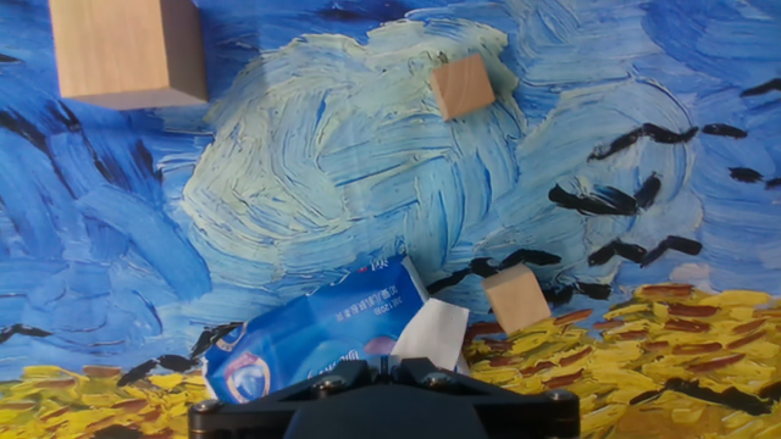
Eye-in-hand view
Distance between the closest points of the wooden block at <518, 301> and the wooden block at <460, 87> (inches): 4
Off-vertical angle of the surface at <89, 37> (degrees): 89
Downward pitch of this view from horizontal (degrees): 85
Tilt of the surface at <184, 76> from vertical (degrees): 2
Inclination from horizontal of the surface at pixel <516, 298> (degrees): 10
